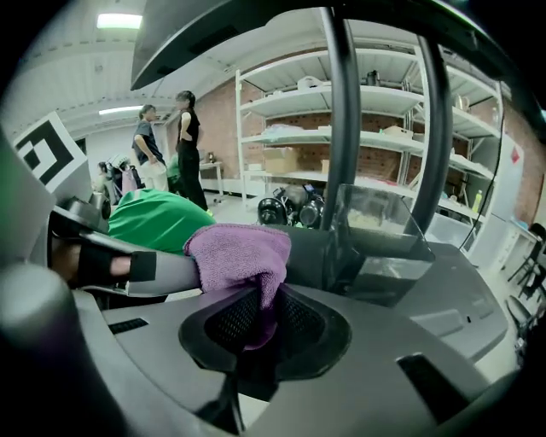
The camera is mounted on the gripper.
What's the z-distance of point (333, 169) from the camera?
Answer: 0.20 m.
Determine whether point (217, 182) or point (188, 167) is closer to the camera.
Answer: Point (188, 167).
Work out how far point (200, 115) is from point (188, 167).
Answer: 2.22 m.
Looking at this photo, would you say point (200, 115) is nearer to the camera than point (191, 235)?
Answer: No.
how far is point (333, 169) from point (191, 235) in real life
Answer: 0.52 m.
